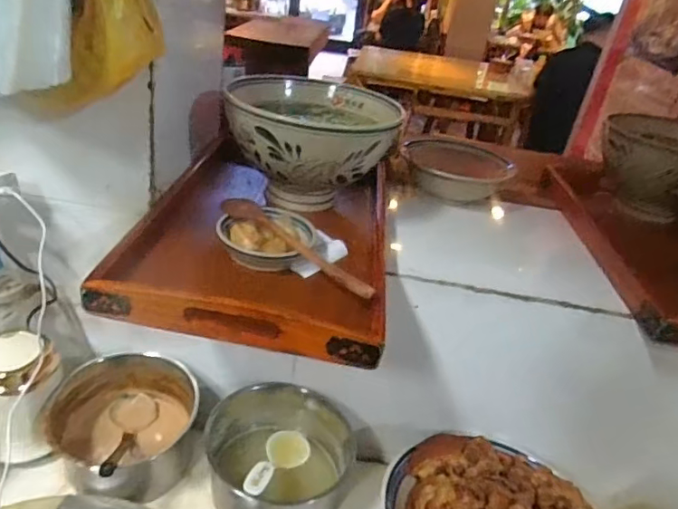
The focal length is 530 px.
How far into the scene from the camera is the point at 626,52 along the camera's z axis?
1.60 meters

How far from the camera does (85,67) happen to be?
0.47 metres

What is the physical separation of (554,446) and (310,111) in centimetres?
55.9

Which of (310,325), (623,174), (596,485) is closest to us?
(310,325)

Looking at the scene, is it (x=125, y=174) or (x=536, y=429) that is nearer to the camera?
(x=125, y=174)

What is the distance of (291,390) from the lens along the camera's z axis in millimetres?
644

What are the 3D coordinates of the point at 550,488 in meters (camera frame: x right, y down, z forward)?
(0.238, 0.265, 0.626)

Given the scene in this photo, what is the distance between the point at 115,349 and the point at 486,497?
49.5 centimetres

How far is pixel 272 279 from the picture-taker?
0.55 m

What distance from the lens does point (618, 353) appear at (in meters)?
0.68

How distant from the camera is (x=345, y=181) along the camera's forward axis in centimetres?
65.3

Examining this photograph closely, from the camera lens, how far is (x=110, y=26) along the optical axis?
0.45 meters

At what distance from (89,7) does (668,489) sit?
80.6cm

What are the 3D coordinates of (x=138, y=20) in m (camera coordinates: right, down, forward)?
(-0.178, -0.207, 0.456)

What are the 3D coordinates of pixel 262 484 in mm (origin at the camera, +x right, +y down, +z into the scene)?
(-83, 249, 571)

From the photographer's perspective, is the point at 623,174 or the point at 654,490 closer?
the point at 654,490

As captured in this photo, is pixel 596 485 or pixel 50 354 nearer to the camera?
pixel 50 354

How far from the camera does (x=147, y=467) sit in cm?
61.4

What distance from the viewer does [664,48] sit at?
4.705ft

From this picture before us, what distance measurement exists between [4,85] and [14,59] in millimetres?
23

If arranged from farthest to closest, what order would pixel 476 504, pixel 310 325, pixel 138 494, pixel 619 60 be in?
1. pixel 619 60
2. pixel 138 494
3. pixel 476 504
4. pixel 310 325

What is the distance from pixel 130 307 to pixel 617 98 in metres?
1.55

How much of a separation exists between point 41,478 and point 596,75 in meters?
1.90
